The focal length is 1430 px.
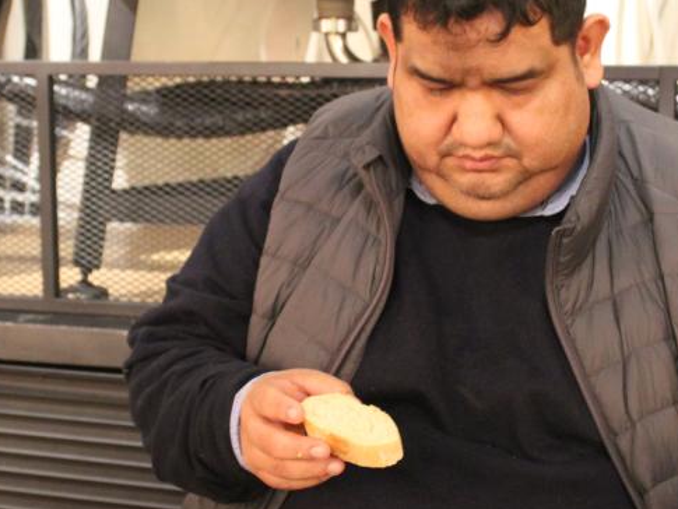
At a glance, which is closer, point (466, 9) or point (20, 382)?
point (466, 9)

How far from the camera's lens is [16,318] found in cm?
197

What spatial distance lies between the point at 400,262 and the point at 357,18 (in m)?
1.26

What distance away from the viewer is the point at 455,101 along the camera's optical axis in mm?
1106

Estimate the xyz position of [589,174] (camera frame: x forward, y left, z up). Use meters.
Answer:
(1.18, -0.20, 0.07)

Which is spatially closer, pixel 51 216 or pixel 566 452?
pixel 566 452

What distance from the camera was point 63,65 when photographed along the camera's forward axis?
6.22 ft

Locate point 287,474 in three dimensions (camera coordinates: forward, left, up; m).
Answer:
(1.05, 0.04, -0.16)

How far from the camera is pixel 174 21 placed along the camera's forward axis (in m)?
3.05

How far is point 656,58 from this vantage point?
2.83m

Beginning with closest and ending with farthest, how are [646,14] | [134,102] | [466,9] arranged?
[466,9] < [134,102] < [646,14]

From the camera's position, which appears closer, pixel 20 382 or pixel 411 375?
pixel 411 375

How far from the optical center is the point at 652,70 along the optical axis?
5.62ft

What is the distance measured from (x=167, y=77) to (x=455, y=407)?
0.82m

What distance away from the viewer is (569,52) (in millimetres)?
1126

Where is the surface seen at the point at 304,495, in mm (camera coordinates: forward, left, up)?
(1222, 30, -207)

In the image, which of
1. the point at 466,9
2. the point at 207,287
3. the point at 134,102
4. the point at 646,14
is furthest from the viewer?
the point at 646,14

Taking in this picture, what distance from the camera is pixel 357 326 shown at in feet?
4.02

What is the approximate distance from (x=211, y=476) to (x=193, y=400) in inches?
2.6

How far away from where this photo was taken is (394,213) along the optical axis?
1240mm

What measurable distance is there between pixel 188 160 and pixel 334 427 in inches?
38.0

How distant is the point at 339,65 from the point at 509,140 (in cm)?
70

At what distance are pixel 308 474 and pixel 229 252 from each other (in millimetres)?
323
